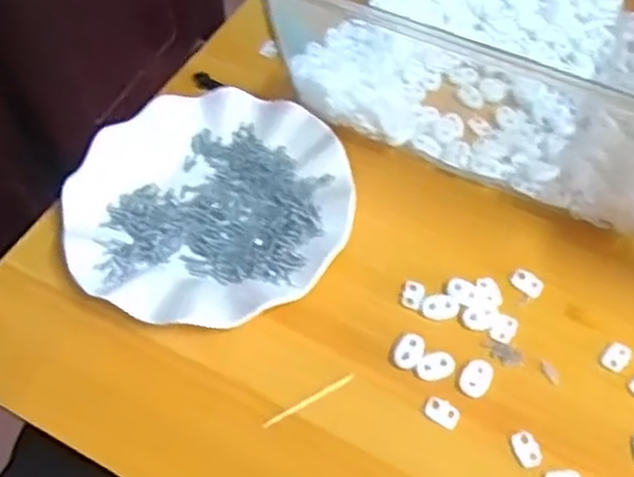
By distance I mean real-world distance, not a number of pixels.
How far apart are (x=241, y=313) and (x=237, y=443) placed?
75 millimetres

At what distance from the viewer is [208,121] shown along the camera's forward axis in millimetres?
541

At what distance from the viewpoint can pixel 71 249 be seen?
1.548ft

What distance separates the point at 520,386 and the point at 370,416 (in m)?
0.090

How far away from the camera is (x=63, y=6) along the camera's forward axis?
0.858m

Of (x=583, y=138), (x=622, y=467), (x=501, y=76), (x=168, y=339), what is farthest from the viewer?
(x=501, y=76)

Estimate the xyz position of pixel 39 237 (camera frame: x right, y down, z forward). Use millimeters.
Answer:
(-181, 0, 498)

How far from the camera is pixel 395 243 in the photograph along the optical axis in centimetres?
49.0

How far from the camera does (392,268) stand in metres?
0.482

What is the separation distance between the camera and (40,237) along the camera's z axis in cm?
49.7

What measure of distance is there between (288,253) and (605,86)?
0.875ft

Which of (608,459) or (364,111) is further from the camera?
(364,111)

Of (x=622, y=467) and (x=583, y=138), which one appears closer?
(x=622, y=467)

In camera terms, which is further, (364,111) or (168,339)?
(364,111)

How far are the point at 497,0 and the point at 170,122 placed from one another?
0.281 meters

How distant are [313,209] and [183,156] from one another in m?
0.107

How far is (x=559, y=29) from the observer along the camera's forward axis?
57.7 centimetres

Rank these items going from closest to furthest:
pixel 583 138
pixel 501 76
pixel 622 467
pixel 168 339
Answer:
pixel 622 467 → pixel 168 339 → pixel 583 138 → pixel 501 76

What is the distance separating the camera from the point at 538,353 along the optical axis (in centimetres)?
44.9

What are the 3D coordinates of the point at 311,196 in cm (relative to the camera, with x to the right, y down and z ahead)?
(-0.4, -2.8, 50.0)

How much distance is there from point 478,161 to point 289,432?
0.228 meters

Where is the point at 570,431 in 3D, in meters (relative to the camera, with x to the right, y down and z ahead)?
(0.143, 0.109, 0.422)

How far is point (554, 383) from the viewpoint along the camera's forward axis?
0.436m
